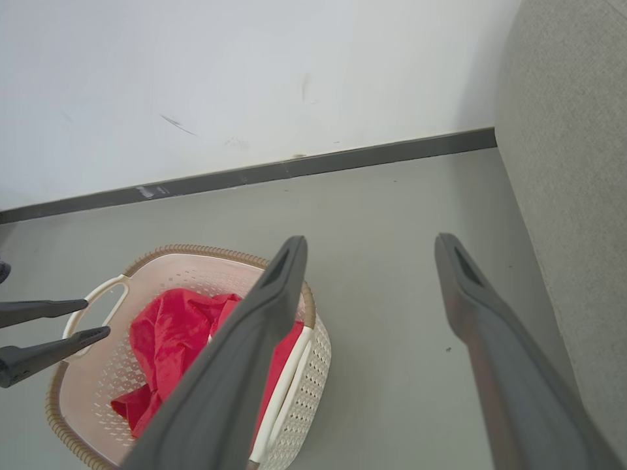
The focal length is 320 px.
What is the depth value of the basket at 196,250? In metres, please. Approx. 0.428 meters.
Is the gap between the camera and the point at 626,326 smaller than 0.092 meters? No.
Between the point at 119,420 and the point at 477,98, which is at greater depth? The point at 477,98.
How far does the point at 470,98 lie from the point of view of this shot? In metres, please. Approx. 0.480 meters.
In the actual world, the point at 119,420 is how far from the basket at 196,250? In metres, please. Approx. 0.224 meters.
